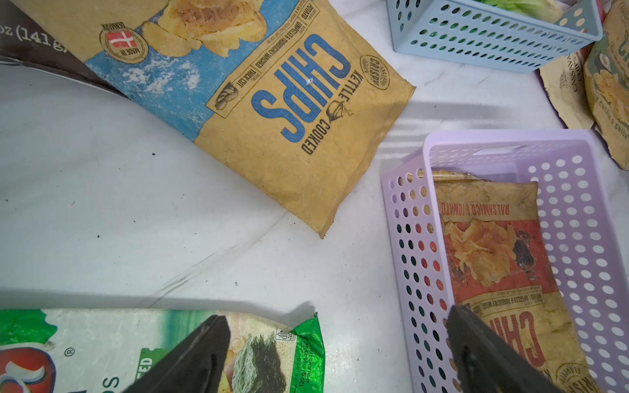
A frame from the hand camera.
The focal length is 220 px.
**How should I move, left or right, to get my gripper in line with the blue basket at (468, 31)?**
It's right for the blue basket at (468, 31).

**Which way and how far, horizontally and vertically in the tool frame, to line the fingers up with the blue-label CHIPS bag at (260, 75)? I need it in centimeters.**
Go 5.8 cm to the left and 9.0 cm up.

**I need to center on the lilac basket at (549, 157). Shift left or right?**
I'd say right.

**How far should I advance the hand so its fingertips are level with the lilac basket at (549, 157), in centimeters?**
That'd be 21.6 cm.

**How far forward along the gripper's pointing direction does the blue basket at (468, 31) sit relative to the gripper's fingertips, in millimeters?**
It's 245 mm.

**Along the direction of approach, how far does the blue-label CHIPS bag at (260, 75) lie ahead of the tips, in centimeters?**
Looks like 16.3 cm.

